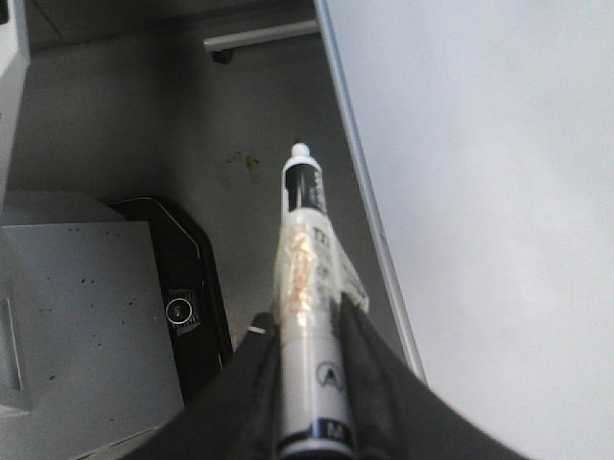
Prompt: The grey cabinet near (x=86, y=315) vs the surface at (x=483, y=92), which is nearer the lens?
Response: The surface at (x=483, y=92)

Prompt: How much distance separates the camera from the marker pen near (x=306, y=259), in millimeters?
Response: 125 millimeters

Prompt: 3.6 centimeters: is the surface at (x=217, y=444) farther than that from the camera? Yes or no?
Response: Yes

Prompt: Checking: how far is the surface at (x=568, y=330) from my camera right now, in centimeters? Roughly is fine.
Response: 33 centimeters

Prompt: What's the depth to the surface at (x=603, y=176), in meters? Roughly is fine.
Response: 0.30 meters

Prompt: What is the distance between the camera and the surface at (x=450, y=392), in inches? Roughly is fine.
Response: 16 inches

